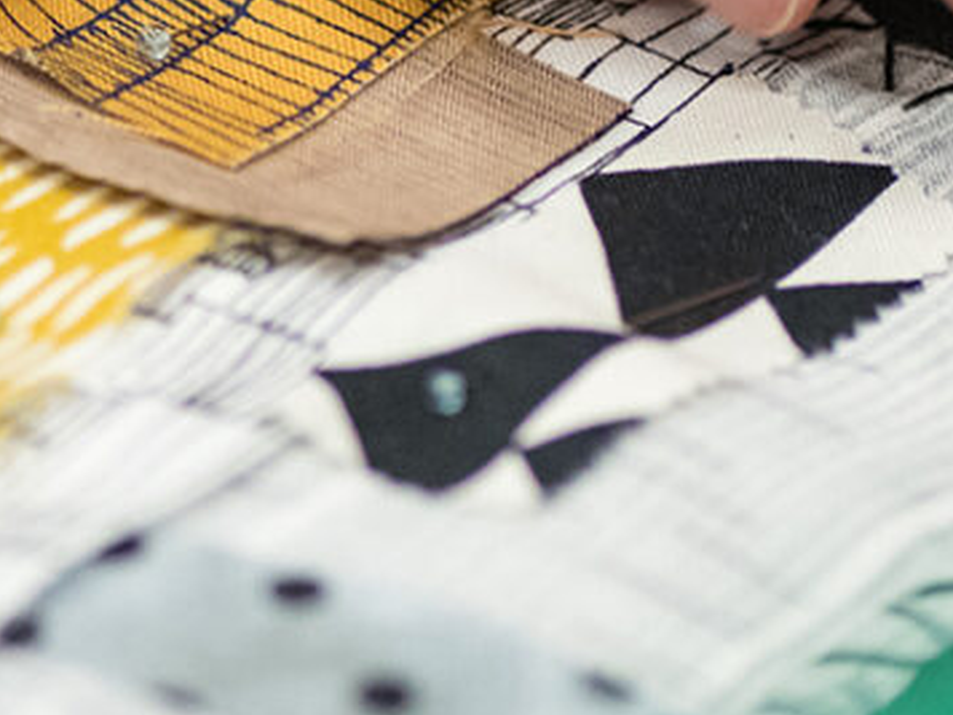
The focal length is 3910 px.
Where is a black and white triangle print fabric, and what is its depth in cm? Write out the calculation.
Pixel: (630, 295)
Edges: (325, 432), (900, 175)
Apparent span = √((900 − 325)² + (432 − 175)²) = 630 px
Real span ≈ 4.8 cm
Depth = focal length × real span ÷ apparent span = 3910 × 4.8 ÷ 630 = 29.8 cm
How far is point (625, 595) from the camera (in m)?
0.272
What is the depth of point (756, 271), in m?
0.302
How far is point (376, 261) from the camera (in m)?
0.300
